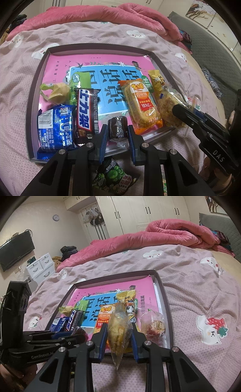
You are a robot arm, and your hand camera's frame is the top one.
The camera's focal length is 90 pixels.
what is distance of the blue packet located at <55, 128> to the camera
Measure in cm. Roughly 8.9 cm.
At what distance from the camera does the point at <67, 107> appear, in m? It's roughly 0.106 m from the lens.
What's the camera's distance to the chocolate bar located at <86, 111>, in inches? Looks like 4.5 in.
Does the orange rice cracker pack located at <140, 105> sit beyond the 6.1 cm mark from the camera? Yes
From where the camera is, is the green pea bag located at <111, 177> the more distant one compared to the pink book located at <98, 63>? No
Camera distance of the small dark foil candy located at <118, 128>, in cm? Roughly 10.8 cm.
